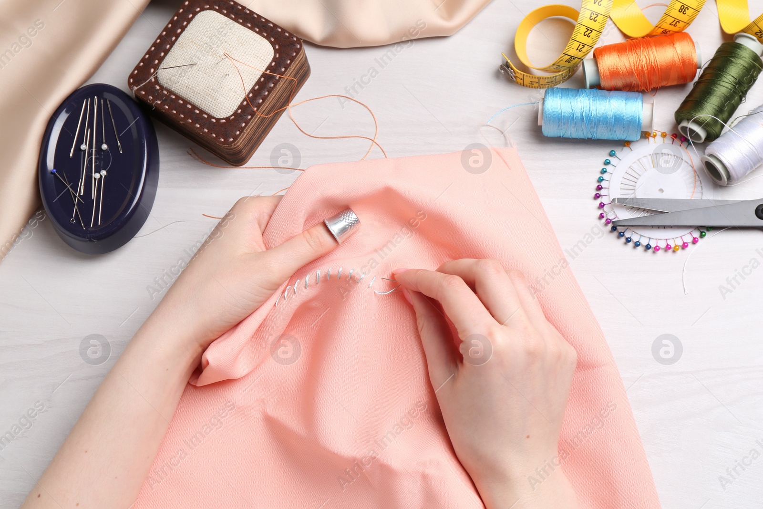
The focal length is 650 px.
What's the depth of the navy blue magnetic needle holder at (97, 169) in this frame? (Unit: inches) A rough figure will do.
about 16in
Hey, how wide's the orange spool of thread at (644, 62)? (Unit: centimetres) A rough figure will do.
about 3cm
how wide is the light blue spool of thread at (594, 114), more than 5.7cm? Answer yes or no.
no
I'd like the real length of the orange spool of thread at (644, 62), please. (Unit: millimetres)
about 73mm
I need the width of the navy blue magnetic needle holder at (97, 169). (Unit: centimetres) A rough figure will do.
about 7cm
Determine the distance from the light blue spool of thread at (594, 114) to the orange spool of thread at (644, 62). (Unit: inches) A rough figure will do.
about 2in
